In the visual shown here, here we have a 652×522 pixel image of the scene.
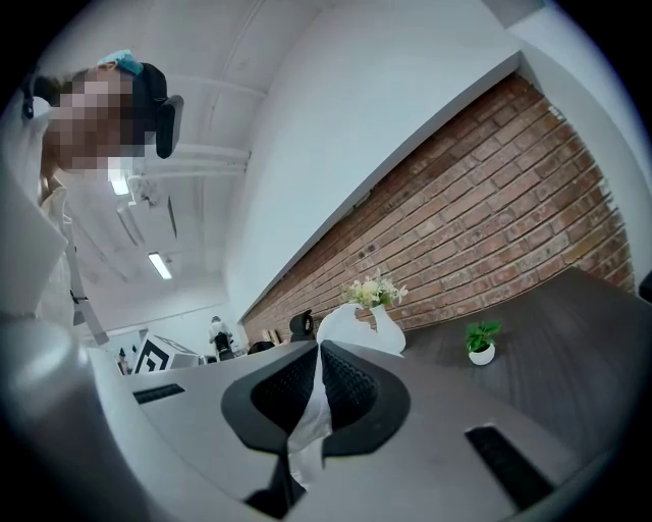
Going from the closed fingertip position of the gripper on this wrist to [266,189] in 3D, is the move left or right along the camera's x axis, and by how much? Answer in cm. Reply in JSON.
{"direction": "left", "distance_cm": 49.0}

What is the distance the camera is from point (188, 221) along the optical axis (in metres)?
2.146

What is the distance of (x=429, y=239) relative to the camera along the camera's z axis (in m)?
0.547

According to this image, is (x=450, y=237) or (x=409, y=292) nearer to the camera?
(x=450, y=237)

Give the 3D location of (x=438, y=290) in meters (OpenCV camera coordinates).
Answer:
(0.471, 0.106, 0.545)

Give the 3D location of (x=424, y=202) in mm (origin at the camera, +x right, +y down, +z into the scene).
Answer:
(403, -251, 532)

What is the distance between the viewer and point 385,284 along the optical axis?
555mm

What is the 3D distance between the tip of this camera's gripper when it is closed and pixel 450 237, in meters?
0.638

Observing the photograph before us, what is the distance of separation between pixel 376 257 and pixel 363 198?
0.303 metres

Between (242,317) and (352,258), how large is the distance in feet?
10.277

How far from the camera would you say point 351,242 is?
0.833m

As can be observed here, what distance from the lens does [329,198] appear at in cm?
72.4

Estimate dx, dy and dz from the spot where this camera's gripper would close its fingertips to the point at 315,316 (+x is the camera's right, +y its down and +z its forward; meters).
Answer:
(-0.065, 0.366, 1.092)

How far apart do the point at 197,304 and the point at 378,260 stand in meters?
4.543

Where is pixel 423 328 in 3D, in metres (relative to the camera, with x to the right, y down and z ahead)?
(0.440, 0.286, 0.586)

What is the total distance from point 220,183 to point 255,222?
1.156 meters

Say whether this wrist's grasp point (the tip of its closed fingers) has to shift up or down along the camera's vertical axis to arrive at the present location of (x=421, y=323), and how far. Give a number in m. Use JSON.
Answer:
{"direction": "down", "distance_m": 0.218}

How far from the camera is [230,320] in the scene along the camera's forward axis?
3556 millimetres

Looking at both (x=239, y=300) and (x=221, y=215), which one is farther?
(x=239, y=300)

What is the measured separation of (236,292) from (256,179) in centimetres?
218.3

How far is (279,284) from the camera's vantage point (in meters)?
1.559

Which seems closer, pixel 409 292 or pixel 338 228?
pixel 409 292

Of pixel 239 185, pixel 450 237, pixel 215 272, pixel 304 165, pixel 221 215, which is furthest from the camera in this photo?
pixel 215 272

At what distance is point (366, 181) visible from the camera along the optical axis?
0.587 m

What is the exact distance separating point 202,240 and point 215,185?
4.712 feet

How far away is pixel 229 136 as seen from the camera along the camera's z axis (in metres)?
1.331

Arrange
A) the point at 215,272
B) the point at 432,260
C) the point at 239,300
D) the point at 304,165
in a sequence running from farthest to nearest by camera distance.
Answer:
the point at 215,272 → the point at 239,300 → the point at 304,165 → the point at 432,260
